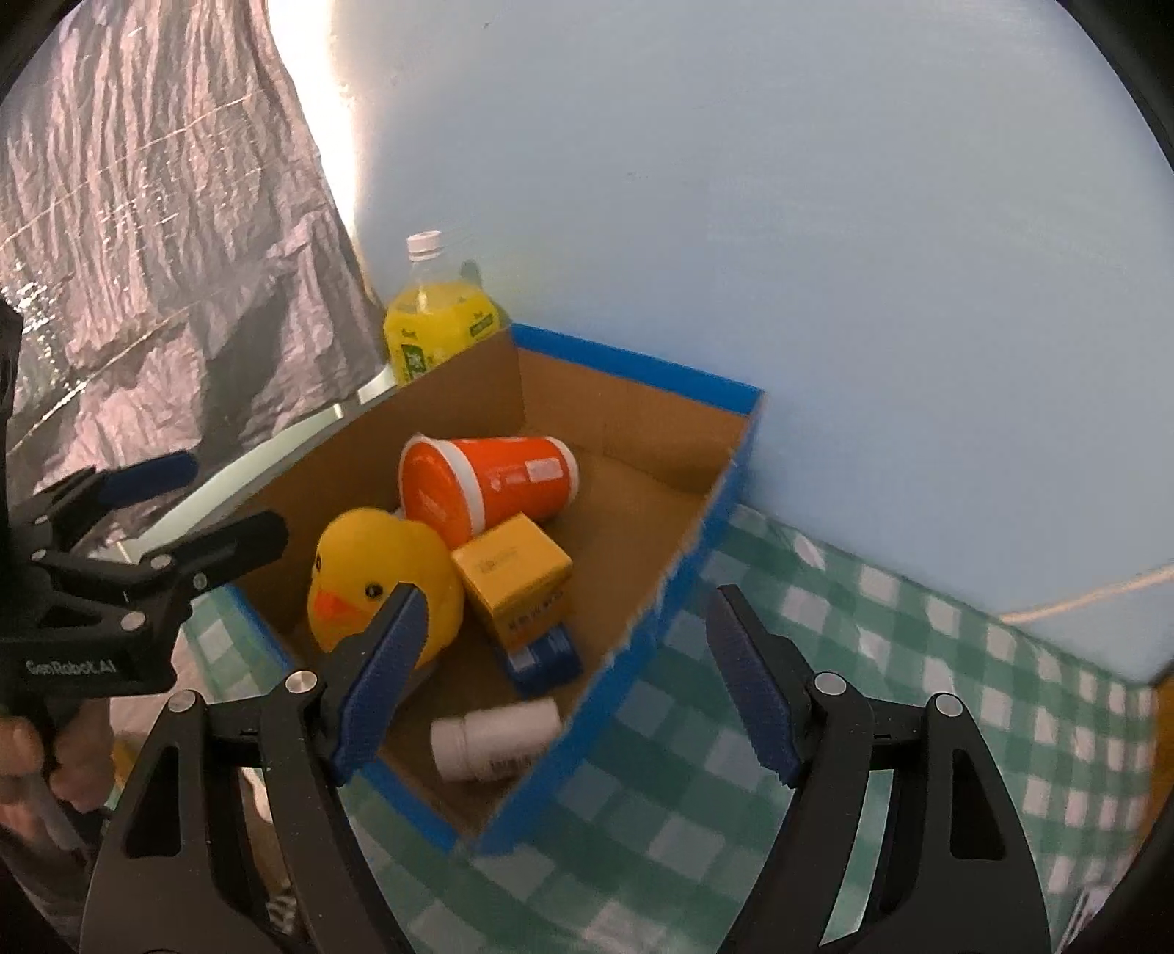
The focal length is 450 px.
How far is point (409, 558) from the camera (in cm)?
19.6
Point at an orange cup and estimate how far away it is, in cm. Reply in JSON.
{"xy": [462, 488], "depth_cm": 25.1}
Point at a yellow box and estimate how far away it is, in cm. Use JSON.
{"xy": [515, 571], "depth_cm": 22.5}
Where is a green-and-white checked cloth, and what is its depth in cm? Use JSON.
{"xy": [650, 849], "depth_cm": 17.2}
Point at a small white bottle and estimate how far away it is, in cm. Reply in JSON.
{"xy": [491, 743], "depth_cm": 18.8}
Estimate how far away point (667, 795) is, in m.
0.195
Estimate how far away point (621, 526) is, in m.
0.342
